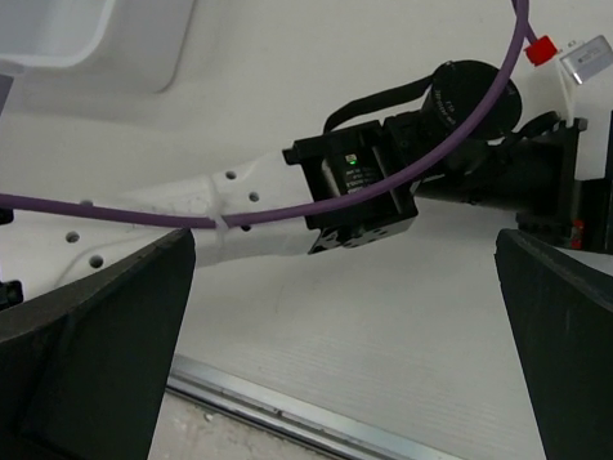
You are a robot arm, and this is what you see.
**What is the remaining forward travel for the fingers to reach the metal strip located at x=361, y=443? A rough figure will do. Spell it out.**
Four centimetres

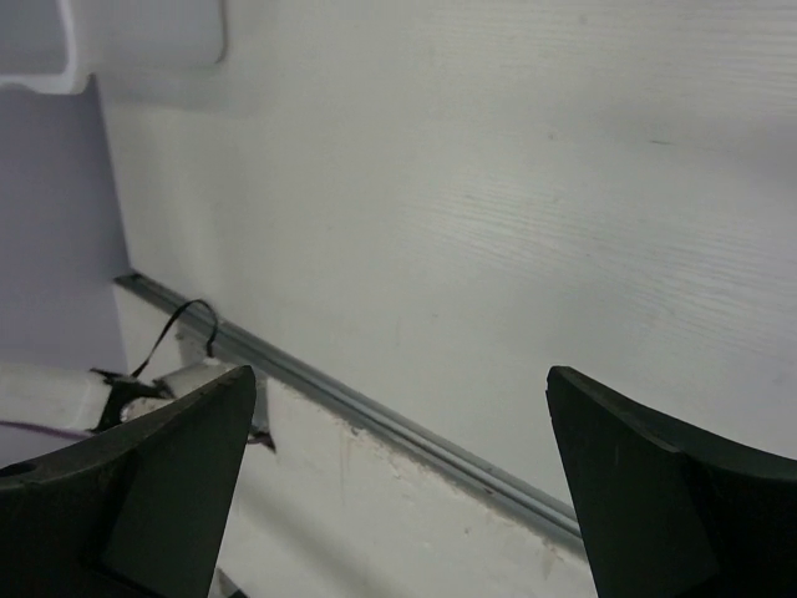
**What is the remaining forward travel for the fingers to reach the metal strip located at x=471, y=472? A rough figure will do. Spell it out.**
Nine centimetres

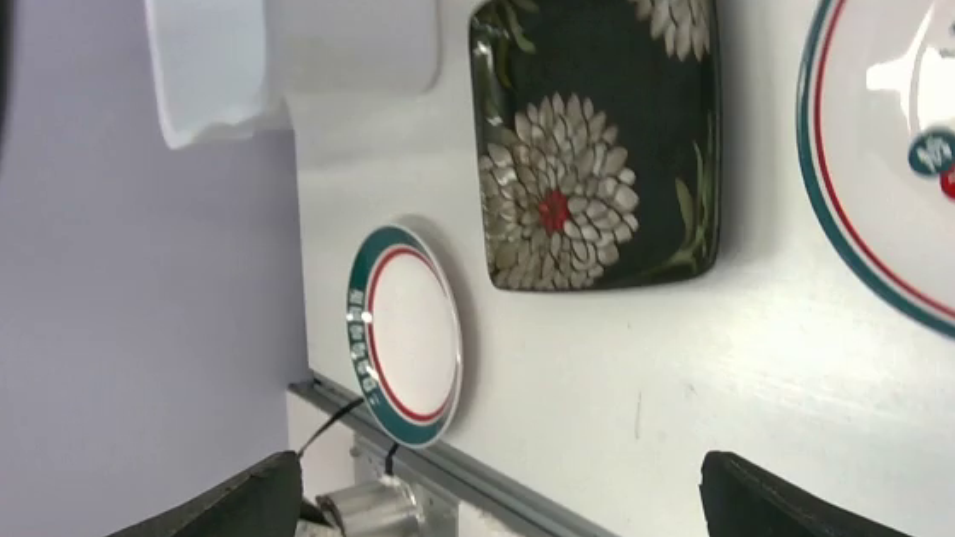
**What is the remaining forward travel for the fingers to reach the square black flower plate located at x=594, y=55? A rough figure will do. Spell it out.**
Thirty-one centimetres

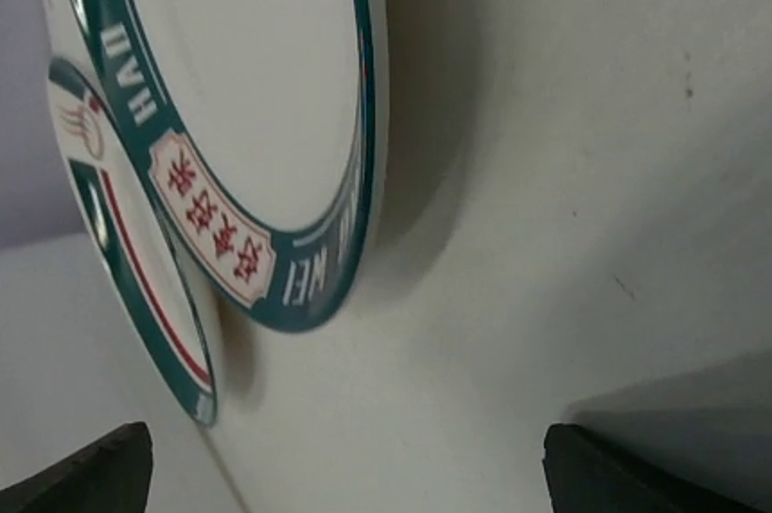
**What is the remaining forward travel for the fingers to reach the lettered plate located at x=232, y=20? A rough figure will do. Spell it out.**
Twelve centimetres

